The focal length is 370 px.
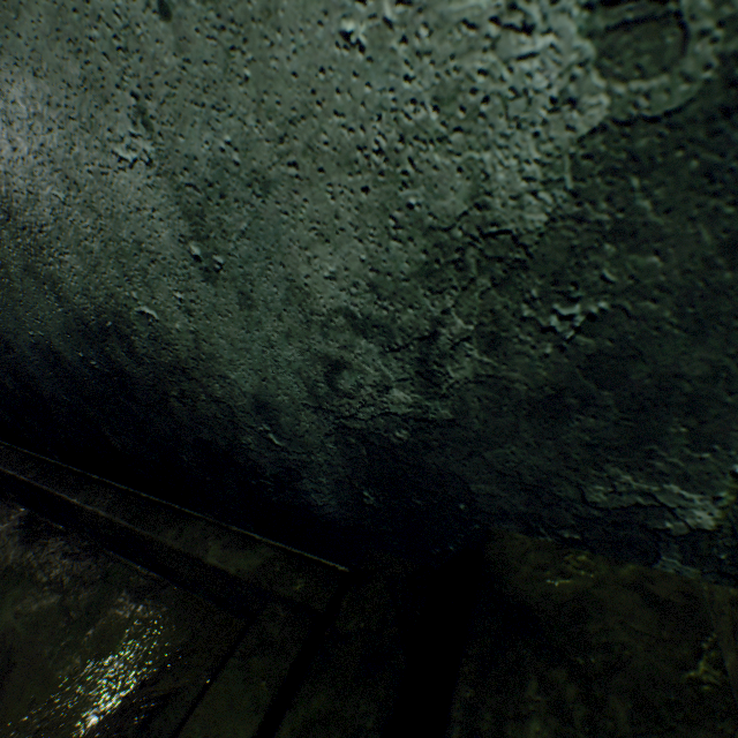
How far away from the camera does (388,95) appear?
0.37 m

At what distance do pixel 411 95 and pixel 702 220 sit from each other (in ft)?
0.95

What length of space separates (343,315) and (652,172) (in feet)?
1.19

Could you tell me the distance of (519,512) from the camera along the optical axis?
0.57 metres

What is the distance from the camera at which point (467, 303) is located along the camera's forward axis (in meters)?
0.44

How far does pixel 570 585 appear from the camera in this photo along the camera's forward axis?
508mm

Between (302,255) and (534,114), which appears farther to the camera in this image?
(302,255)

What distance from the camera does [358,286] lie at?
1.63ft

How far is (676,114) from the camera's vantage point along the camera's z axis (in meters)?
0.30

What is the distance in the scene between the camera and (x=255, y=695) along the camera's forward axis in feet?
2.39

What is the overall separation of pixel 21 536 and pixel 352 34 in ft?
6.55

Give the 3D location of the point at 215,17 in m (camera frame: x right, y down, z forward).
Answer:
(-0.17, -0.39, 0.41)

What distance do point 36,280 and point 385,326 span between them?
873 millimetres

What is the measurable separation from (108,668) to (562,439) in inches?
53.4

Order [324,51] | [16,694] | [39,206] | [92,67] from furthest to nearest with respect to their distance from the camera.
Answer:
[16,694] → [39,206] → [92,67] → [324,51]

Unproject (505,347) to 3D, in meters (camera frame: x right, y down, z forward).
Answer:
(0.17, -0.03, 0.45)

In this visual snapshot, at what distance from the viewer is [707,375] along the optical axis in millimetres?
373

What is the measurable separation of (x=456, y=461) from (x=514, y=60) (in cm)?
48

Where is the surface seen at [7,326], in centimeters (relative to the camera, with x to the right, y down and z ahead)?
(-102, -12, 104)

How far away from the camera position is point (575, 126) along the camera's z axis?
12.8 inches

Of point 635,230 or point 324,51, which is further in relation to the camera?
point 324,51

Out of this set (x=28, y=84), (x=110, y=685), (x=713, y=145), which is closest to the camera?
(x=713, y=145)

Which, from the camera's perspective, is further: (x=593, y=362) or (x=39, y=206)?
(x=39, y=206)
